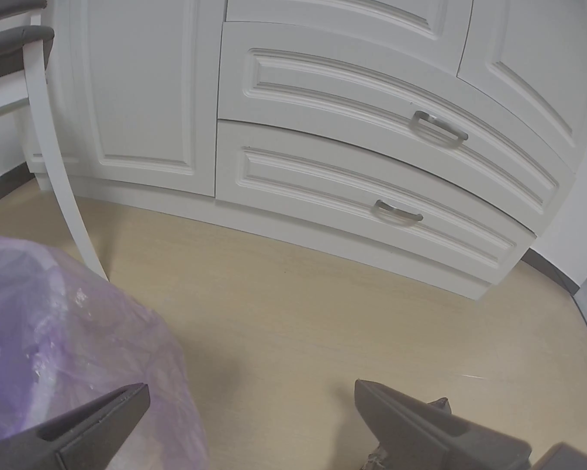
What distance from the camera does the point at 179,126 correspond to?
0.417 meters

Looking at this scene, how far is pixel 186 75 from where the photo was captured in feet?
1.179

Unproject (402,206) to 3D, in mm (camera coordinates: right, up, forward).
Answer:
(229, 63, 467)

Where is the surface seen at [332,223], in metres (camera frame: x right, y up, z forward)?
(0.088, 0.026, 0.512)

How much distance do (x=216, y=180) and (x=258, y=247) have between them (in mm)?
183

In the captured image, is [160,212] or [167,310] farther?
[160,212]

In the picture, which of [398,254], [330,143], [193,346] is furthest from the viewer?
[398,254]

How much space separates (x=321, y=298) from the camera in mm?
447

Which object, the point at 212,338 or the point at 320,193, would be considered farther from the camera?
the point at 320,193

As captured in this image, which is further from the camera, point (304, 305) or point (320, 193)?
point (320, 193)

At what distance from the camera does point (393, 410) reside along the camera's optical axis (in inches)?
2.50

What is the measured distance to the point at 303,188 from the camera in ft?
1.568

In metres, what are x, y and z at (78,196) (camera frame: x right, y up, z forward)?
(-0.704, 0.164, 0.543)

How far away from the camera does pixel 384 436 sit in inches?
2.50

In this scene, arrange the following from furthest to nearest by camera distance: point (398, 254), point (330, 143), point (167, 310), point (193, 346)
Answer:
point (398, 254), point (330, 143), point (167, 310), point (193, 346)

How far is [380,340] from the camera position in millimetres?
398

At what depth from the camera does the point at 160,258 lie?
16.73 inches

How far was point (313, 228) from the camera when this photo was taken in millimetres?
536

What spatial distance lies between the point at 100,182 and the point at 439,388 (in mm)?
978

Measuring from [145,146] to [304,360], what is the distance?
1.847ft

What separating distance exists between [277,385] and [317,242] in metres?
0.350

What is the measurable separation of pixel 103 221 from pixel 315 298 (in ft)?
1.936

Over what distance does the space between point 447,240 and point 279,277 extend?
403 mm
